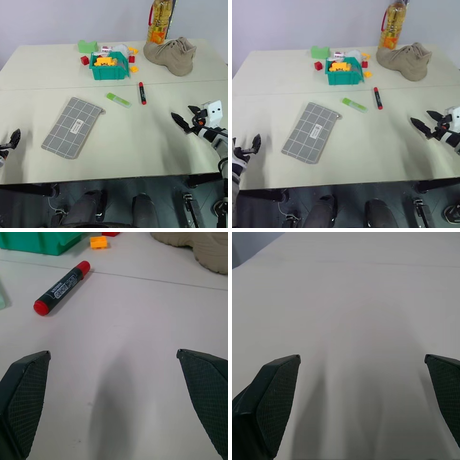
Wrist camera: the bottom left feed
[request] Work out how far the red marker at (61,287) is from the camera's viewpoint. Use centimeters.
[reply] roughly 23.7 cm
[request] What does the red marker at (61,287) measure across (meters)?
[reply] roughly 0.019 m
